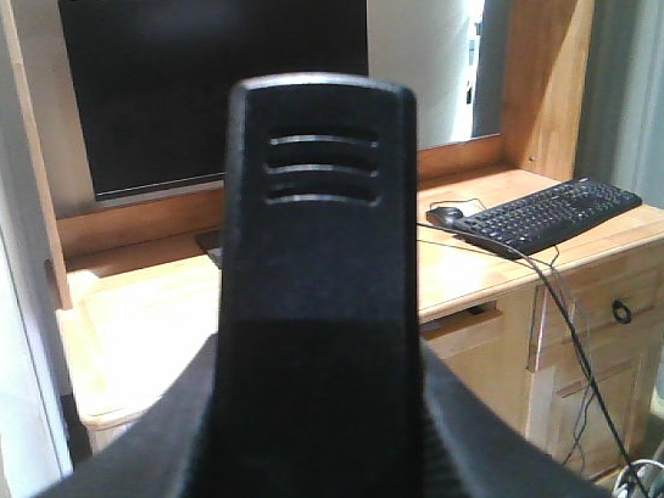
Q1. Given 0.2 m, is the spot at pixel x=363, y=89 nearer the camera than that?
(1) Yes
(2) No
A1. (1)

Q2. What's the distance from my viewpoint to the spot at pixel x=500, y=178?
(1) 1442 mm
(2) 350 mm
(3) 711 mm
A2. (1)

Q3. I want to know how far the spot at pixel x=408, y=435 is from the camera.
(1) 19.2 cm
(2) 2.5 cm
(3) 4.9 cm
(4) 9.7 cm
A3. (4)

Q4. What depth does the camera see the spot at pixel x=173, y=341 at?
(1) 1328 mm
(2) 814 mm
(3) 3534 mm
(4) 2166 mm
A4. (2)

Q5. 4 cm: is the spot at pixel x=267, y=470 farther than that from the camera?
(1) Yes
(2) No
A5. (1)

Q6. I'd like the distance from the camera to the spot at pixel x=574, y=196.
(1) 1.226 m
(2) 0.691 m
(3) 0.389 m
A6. (1)

